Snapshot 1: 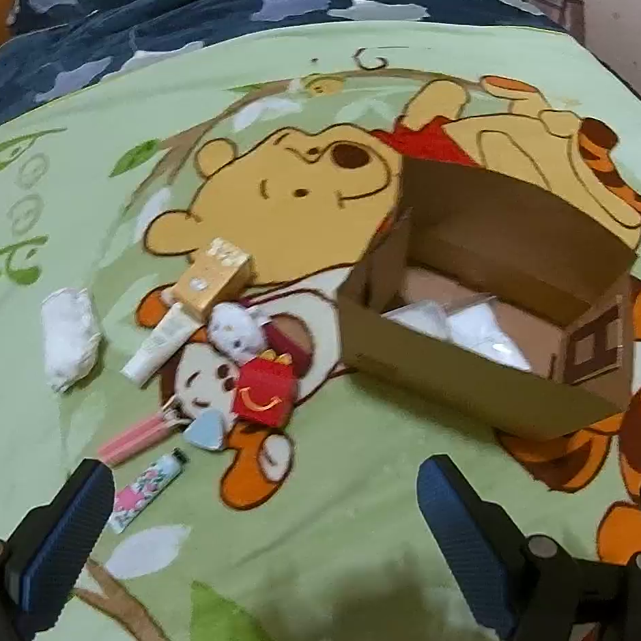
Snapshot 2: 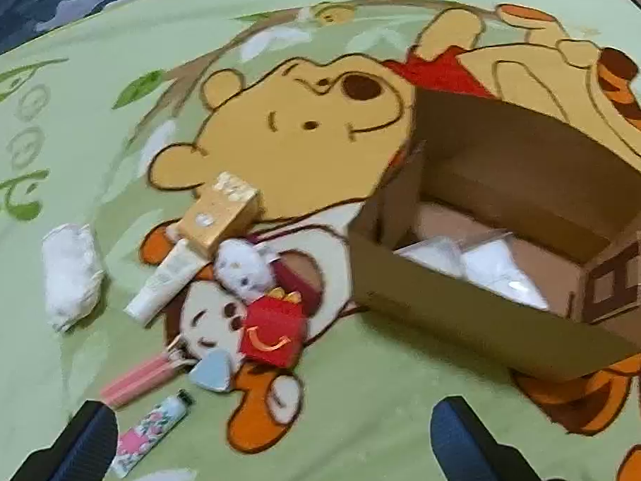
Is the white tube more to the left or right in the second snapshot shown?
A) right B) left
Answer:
B) left
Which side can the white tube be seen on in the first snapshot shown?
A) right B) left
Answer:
B) left
